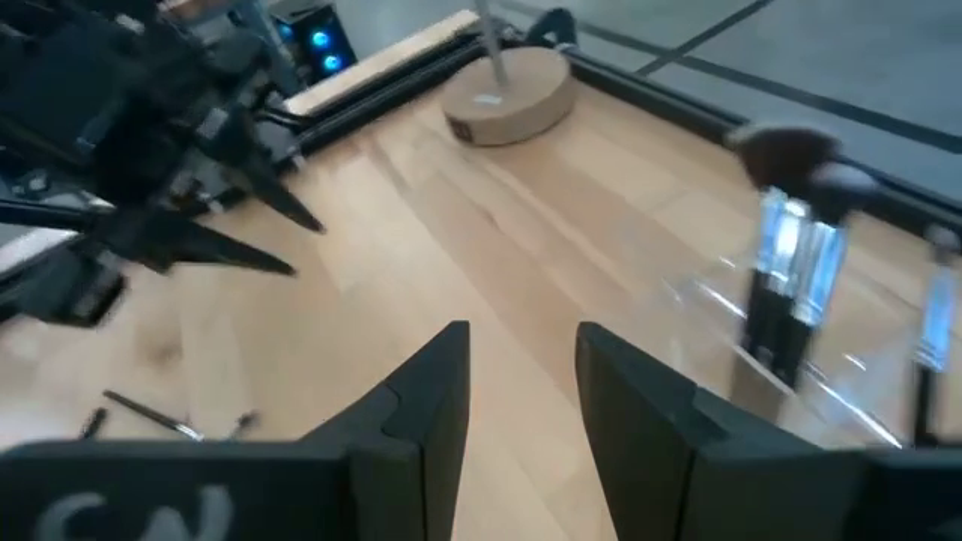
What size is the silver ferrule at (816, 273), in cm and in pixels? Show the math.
Real size ≈ 4.5 cm
Edge pixels: (801, 320), (832, 226)
Apparent size = sqrt((832 - 801)^2 + (320 - 226)^2) = 99 px
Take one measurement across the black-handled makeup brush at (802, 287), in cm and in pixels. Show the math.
Real size ≈ 9.3 cm
Edge pixels: (772, 362), (851, 167)
Apparent size = sqrt((851 - 772)^2 + (362 - 167)^2) = 210 px
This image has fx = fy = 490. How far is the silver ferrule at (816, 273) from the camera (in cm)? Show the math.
Distance from the camera = focal length * real size / apparent size = 490 * 4.5 / 99 = 22.3 cm
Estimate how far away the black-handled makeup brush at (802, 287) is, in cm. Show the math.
Distance from the camera = focal length * real size / apparent size = 490 * 9.3 / 210 = 21.7 cm
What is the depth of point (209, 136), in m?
0.260
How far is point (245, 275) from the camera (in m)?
0.457
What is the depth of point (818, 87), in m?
1.653
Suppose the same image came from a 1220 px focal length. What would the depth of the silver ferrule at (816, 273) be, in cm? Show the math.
Distance from the camera = focal length * real size / apparent size = 1220 * 4.5 / 99 = 55.5 cm
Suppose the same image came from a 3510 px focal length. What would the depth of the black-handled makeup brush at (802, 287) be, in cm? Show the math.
Distance from the camera = focal length * real size / apparent size = 3510 * 9.3 / 210 = 155.4 cm
